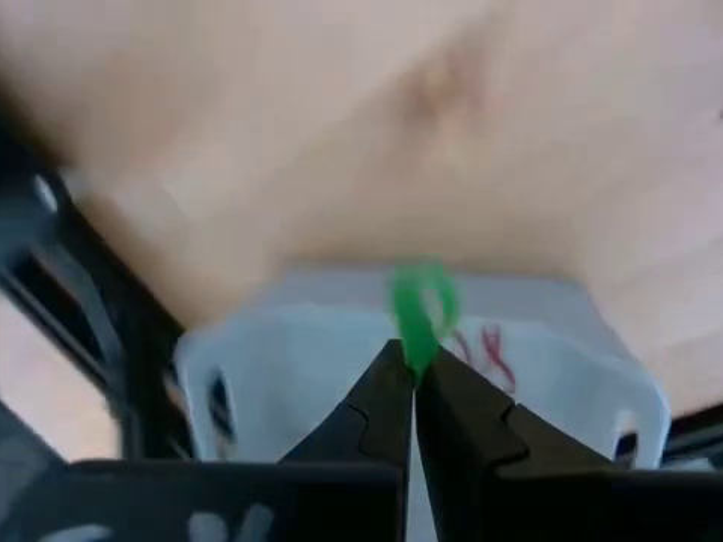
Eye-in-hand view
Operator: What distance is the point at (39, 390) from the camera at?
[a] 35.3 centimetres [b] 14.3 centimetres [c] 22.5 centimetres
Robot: [a]
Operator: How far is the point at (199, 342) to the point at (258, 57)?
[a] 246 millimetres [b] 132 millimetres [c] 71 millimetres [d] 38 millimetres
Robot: [b]
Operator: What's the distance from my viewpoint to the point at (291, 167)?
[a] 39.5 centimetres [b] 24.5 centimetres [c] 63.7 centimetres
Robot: [b]
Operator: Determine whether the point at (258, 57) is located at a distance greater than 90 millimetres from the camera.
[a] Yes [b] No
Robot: [a]
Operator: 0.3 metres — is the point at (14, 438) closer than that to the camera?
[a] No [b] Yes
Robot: [a]
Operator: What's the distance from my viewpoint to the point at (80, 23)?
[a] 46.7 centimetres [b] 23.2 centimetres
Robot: [b]
